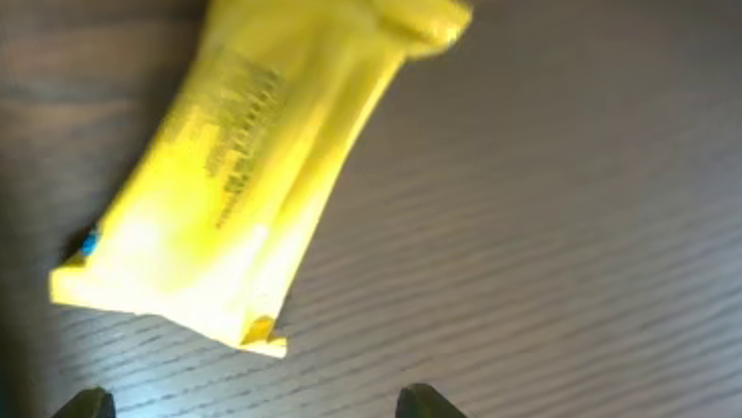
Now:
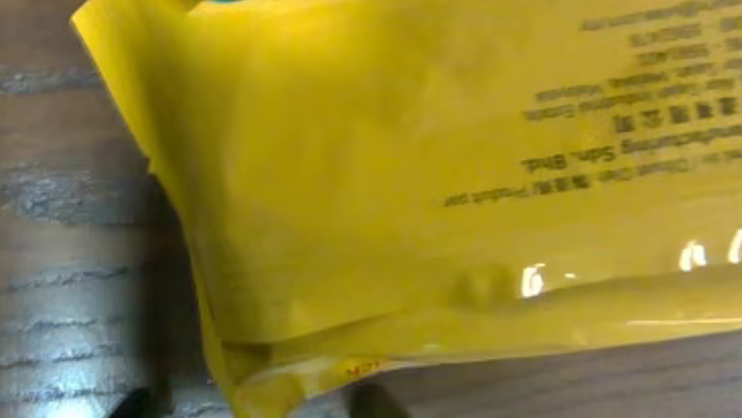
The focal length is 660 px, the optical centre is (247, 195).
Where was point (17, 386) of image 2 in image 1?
[33, 205]
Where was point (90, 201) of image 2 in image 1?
[65, 94]
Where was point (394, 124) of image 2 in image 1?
[215, 24]
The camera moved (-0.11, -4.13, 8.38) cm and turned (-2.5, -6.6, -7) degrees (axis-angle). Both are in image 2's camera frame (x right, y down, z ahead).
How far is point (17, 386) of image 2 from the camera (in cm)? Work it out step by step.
Match in image 1: (33, 205)
Lens distortion: small
Corrected for the turn = (33, 205) rotated by (2.5, 6.6, 7) degrees = (116, 156)
Shift in y = 156 - 386 = -230 px
Pixels from centre = 156 - 195 = -39 px
Depth = (focal length * move down - pixels from centre * move ahead) / shift = (660 * (-4.13) - (-39) * 8.38) / (-230) = (-2725.8 - (-326.82)) / (-230) = -2398.98 / (-230) = 10.4 cm
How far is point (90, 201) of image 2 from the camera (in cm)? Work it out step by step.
Match in image 1: (65, 94)
Lens distortion: small
Corrected for the turn = (65, 94) rotated by (2.5, 6.6, 7) degrees = (158, 50)
Shift in y = 50 - 201 = -151 px
Pixels from centre = 50 - 195 = -145 px
Depth = (focal length * move down - pixels from centre * move ahead) / shift = (660 * (-4.13) - (-145) * 8.38) / (-151) = (-2725.8 - (-1215.1)) / (-151) = -1510.7 / (-151) = 10.0 cm
